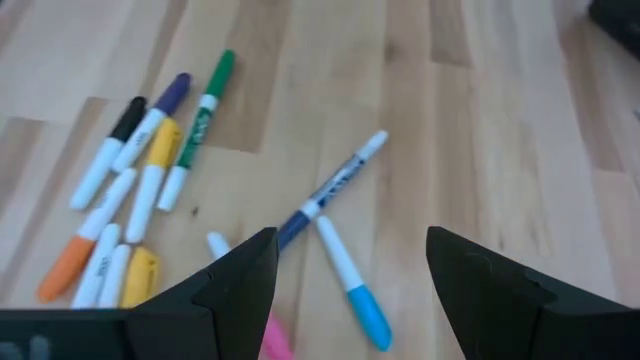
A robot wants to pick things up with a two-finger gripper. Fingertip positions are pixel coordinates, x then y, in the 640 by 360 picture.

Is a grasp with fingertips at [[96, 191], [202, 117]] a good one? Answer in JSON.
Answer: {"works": false, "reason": "too_narrow"}

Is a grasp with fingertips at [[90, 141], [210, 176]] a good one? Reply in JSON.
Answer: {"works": true}

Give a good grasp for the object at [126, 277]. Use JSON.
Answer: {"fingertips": [[96, 148], [196, 186]]}

